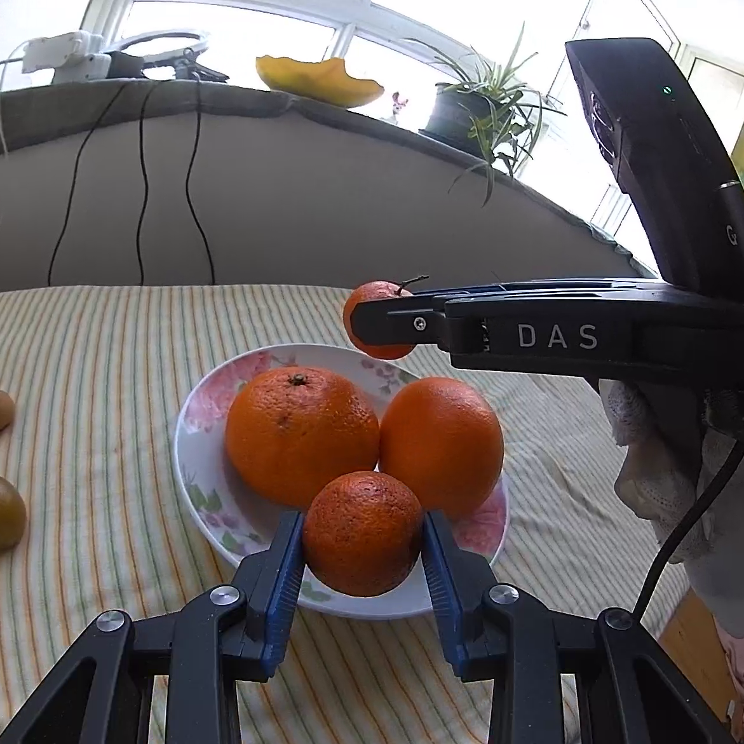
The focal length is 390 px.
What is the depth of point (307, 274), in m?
0.53
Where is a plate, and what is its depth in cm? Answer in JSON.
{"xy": [229, 513], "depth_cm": 15.5}
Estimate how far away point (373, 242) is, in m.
0.53
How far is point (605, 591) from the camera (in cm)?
21.3
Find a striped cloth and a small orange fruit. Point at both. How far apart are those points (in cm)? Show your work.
Striped cloth: pixel (366, 727), depth ~ 12.3 cm
Small orange fruit: pixel (363, 524), depth ~ 10.0 cm
Difference in the image plane ~ 9.9 cm
Depth difference = 12.3 - 10.0 = 2.3 cm
Total distance = sqrt(difference in the image plane**2 + depth difference**2) = sqrt(9.9**2 + 2.3**2) = 10.2 cm
